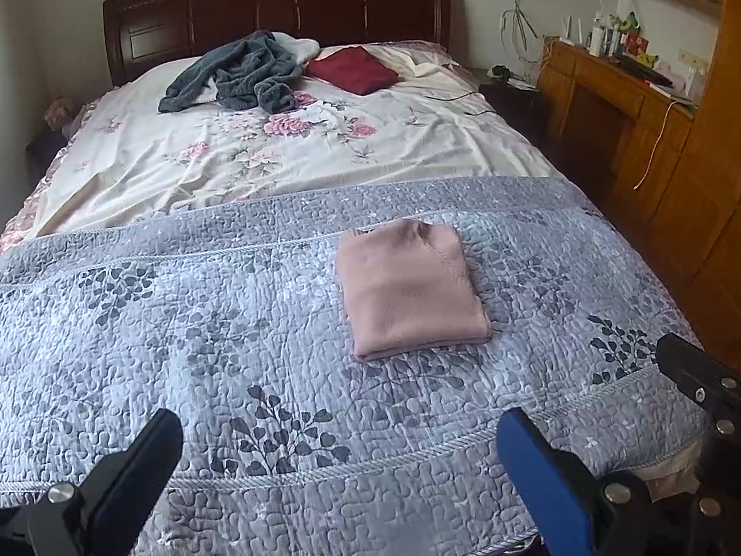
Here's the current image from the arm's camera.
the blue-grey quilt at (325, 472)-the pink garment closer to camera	the blue-grey quilt
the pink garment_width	8.4 in
